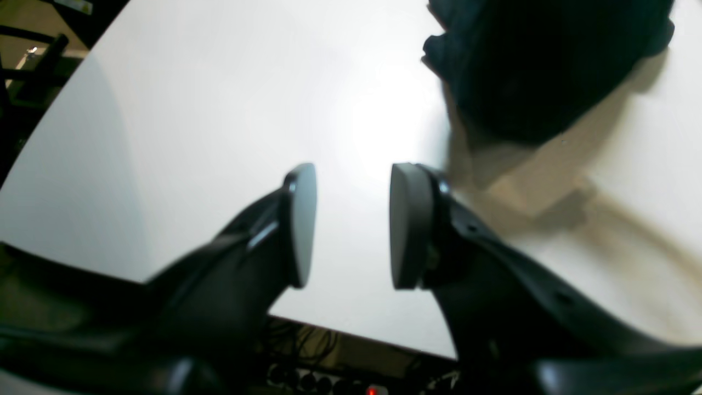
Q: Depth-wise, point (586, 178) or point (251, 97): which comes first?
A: point (586, 178)
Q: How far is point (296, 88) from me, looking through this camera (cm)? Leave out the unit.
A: 28.3
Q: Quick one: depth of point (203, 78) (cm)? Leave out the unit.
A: 29.2
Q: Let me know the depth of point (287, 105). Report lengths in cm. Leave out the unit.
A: 27.4
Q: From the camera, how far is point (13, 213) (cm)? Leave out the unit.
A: 23.9
